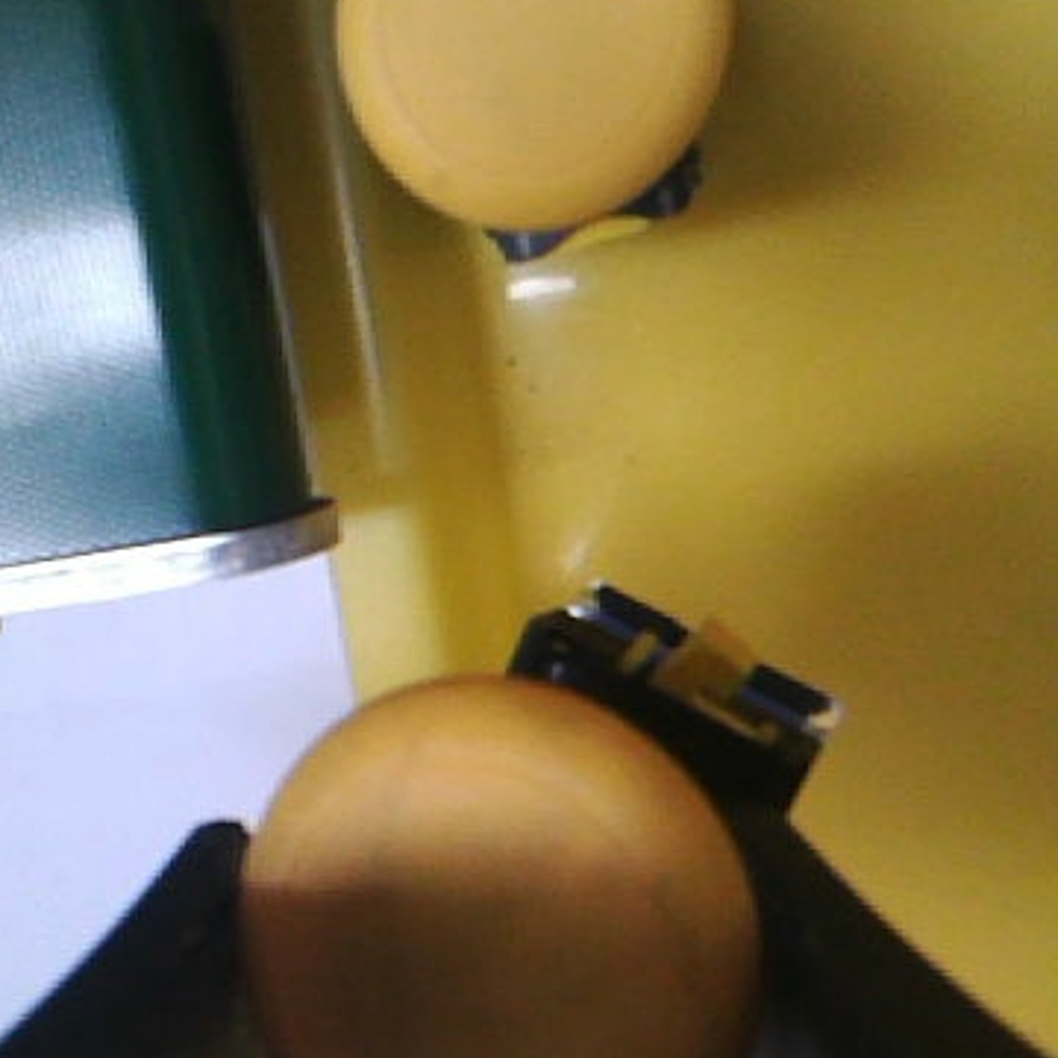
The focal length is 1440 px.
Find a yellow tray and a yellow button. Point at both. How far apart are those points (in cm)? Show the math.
Yellow tray: pixel (1006, 389), depth ~ 21.4 cm
Yellow button: pixel (530, 7), depth ~ 14.0 cm
Difference across the image ~ 7.9 cm
Depth difference = 21.4 - 14.0 = 7.4 cm
Total distance = sqrt(difference across the image**2 + depth difference**2) = sqrt(7.9**2 + 7.4**2) = 10.8 cm
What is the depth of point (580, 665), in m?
0.114
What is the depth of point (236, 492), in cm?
16.1
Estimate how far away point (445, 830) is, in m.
0.095
